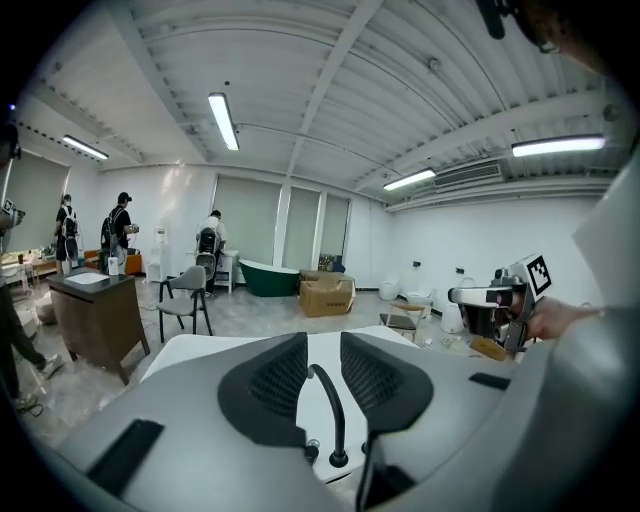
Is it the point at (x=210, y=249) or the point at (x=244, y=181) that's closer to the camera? point at (x=210, y=249)
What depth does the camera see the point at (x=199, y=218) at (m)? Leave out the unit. 2.78
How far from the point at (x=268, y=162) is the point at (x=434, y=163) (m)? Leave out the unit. 3.32
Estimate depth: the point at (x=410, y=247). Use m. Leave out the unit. 3.79
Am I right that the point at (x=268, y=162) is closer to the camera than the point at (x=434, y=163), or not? no
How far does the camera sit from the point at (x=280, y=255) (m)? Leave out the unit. 3.52
